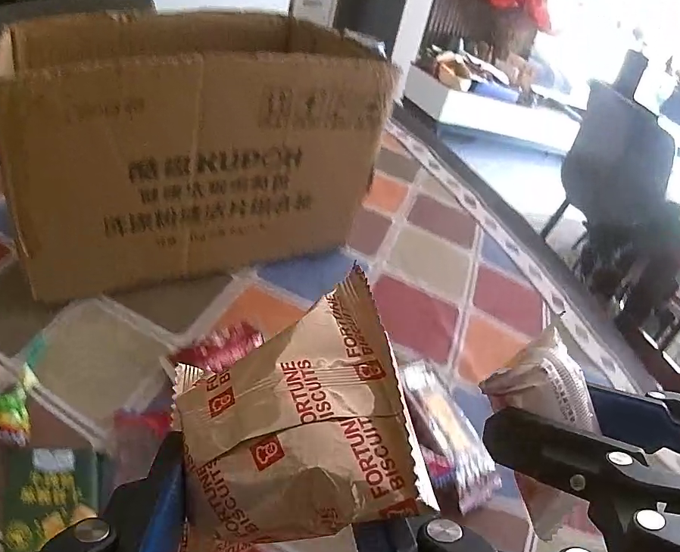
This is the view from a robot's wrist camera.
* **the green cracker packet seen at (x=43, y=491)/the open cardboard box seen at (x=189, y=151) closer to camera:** the green cracker packet
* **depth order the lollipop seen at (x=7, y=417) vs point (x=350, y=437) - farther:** the lollipop seen at (x=7, y=417)
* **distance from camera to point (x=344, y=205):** 32.1 cm
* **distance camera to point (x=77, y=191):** 20.9 cm
